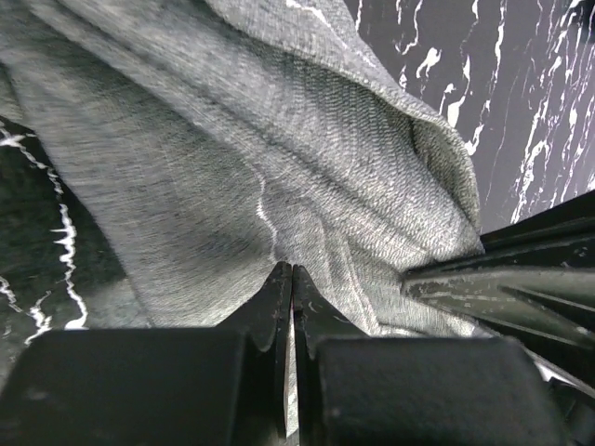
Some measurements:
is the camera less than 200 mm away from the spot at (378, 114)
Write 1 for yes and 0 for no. 1
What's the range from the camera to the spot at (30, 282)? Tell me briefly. I'd estimate 118 mm.
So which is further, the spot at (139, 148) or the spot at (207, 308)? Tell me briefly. The spot at (207, 308).
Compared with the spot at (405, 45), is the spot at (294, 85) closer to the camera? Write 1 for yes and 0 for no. 1
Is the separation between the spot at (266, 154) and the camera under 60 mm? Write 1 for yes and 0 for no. 0
